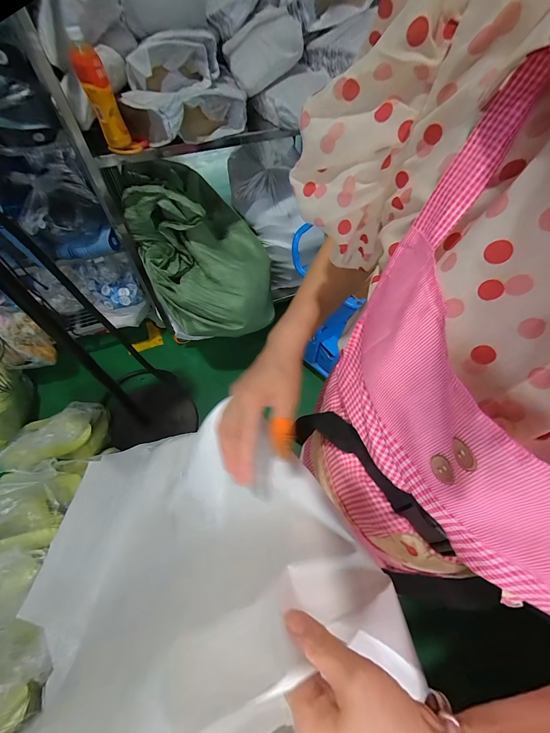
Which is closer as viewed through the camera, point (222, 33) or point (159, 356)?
point (222, 33)

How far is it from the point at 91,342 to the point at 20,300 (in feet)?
3.092

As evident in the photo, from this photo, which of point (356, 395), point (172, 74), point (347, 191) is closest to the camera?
point (347, 191)

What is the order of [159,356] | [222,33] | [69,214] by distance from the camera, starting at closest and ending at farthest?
1. [222,33]
2. [69,214]
3. [159,356]

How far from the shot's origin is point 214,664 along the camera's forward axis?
22.6 cm

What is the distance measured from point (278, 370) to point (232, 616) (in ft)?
0.728

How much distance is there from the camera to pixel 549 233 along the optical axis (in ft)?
0.427

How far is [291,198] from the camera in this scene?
1.119m

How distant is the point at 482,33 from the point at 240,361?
1.377 m

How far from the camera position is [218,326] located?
1080 mm

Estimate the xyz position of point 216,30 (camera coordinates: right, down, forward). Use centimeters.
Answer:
(-18.0, -103.7, 90.1)

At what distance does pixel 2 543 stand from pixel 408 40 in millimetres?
1295

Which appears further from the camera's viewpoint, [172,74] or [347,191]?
[172,74]

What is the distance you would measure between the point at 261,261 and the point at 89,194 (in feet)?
2.272

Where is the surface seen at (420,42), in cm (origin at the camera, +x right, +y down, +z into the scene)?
(7.8, -17.4, 15.7)

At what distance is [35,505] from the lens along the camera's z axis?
0.846 m

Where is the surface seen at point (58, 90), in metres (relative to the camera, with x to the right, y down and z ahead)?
(-0.557, -0.713, 0.753)

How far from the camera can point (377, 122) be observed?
0.182 meters

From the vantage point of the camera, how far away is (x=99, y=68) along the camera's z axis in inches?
29.62

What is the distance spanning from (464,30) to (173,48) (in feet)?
3.133

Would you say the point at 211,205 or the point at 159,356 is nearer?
the point at 211,205

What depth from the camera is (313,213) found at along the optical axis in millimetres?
228

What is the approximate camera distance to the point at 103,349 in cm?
152.6
